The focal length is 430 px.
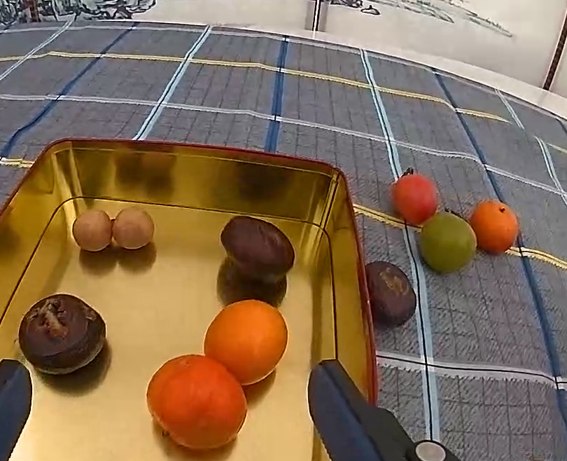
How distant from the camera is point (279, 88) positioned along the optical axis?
41.7 cm

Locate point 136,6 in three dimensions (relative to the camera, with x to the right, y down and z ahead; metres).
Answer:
(-0.226, -0.384, 0.629)

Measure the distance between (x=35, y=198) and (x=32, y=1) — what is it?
1.964ft

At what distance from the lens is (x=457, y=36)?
0.689 meters

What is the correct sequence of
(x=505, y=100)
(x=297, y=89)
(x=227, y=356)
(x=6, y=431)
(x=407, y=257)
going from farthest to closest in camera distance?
(x=505, y=100), (x=297, y=89), (x=407, y=257), (x=227, y=356), (x=6, y=431)

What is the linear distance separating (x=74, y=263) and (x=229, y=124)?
18.4 cm

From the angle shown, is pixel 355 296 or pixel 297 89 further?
pixel 297 89

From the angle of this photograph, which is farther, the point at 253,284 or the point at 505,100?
the point at 505,100

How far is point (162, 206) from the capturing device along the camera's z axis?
0.266 metres

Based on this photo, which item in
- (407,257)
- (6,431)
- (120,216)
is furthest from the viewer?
(407,257)

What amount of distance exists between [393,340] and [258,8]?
2.038 ft

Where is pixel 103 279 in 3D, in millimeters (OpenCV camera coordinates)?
(-98, 27, 221)

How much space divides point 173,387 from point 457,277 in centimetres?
19.9

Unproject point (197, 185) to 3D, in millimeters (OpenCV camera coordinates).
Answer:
(-52, -27, 256)

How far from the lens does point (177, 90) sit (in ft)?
1.271

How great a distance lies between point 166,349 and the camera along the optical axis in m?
0.199

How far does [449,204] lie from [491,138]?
164 millimetres

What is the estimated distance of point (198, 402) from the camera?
0.147m

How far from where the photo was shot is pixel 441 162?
36.7 cm

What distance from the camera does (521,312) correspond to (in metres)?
0.258

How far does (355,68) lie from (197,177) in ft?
1.062

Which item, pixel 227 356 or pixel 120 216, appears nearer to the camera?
pixel 227 356

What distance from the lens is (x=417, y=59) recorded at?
562 mm
